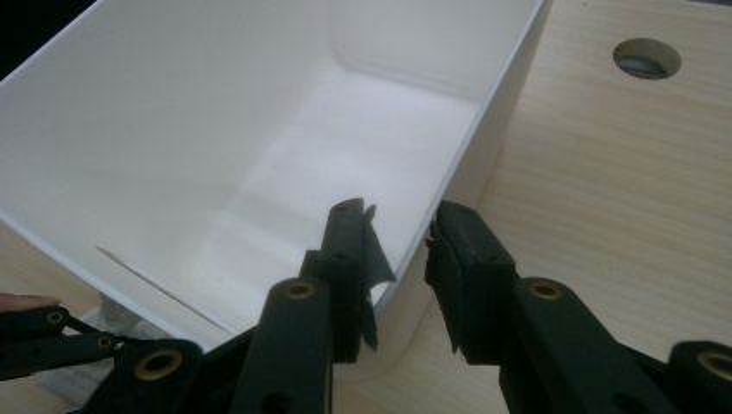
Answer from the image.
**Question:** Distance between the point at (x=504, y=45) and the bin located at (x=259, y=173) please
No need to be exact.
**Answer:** 0.20 m

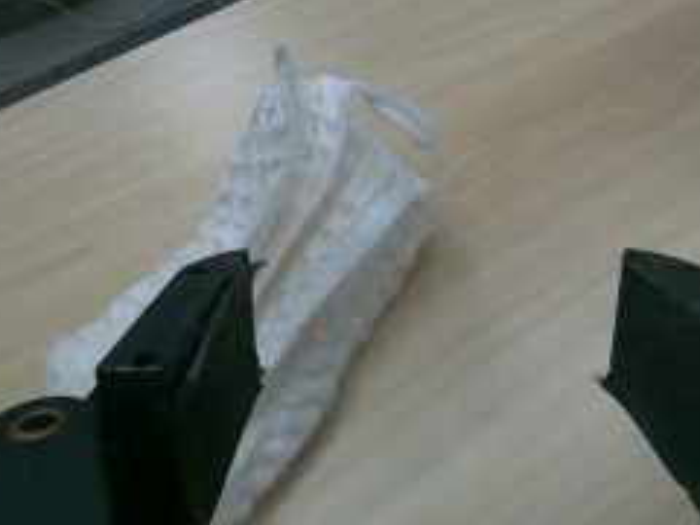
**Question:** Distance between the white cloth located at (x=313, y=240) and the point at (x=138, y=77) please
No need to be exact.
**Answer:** 0.18 m

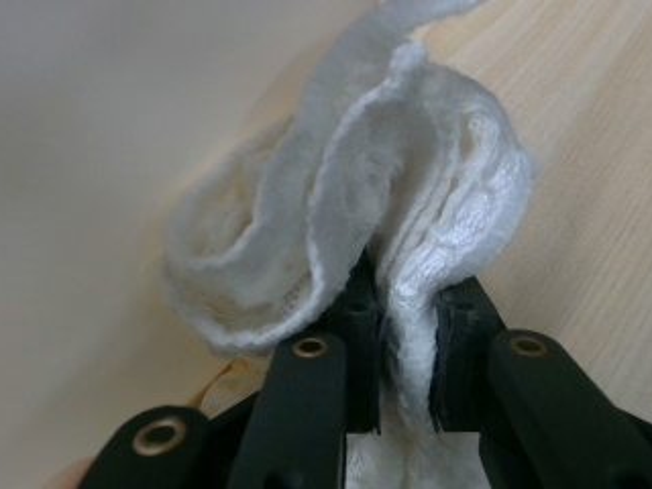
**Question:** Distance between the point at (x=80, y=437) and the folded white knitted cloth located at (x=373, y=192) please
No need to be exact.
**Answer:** 0.13 m

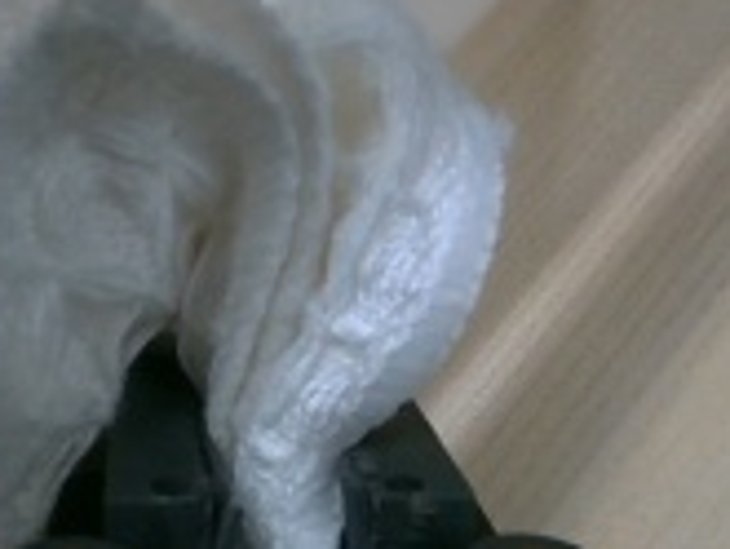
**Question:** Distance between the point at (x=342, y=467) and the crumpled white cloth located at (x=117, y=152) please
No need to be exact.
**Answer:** 0.04 m

